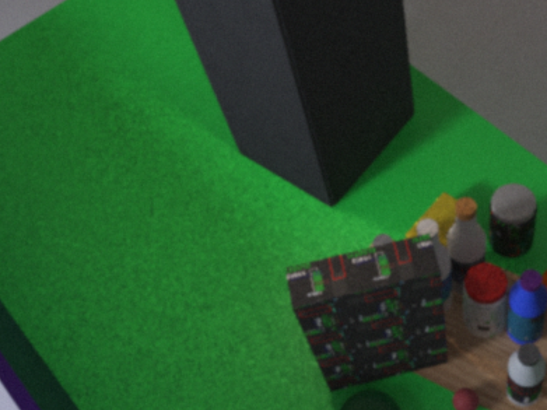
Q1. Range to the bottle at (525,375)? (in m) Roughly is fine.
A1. 1.1 m.

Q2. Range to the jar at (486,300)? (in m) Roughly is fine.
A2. 1.1 m.

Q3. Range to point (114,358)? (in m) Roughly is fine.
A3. 1.4 m.

